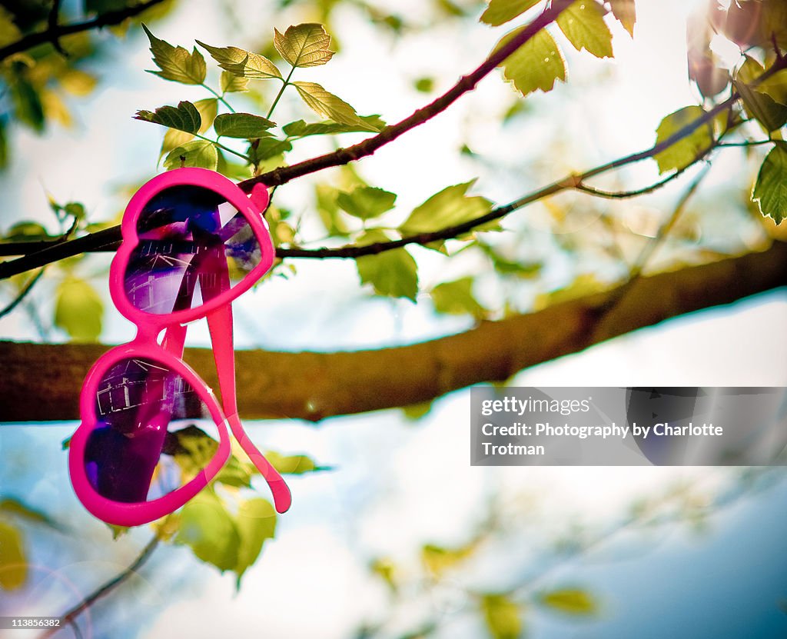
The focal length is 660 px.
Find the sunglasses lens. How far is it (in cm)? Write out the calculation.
Pixel: (147, 432)
Edge pixels: (133, 501), (160, 363)
Span in the image = √((160 - 133)² + (501 - 363)²) = 141 px
Actual span ≈ 5.8 cm
Depth = focal length · actual span / span in the image = 660 · 5.8 / 141 = 27.1 cm
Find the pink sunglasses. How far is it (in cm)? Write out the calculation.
Pixel: (154, 376)
Edge pixels: (134, 524), (207, 171)
Span in the image = √((207 - 134)² + (524 - 171)²) = 360 px
Actual span ≈ 14.6 cm
Depth = focal length · actual span / span in the image = 660 · 14.6 / 360 = 26.8 cm
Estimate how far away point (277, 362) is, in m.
0.293
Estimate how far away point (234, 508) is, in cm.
31.5
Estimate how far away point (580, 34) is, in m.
0.234
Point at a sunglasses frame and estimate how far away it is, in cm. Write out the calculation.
Pixel: (175, 354)
Edge pixels: (151, 520), (210, 171)
Span in the image = √((210 - 151)² + (520 - 171)²) = 354 px
Actual span ≈ 14.1 cm
Depth = focal length · actual span / span in the image = 660 · 14.1 / 354 = 26.3 cm
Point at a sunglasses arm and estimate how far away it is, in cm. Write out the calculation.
Pixel: (231, 403)
Edge pixels: (209, 313), (277, 511)
Span in the image = √((277 - 209)² + (511 - 313)²) = 209 px
Actual span ≈ 8.5 cm
Depth = focal length · actual span / span in the image = 660 · 8.5 / 209 = 26.8 cm
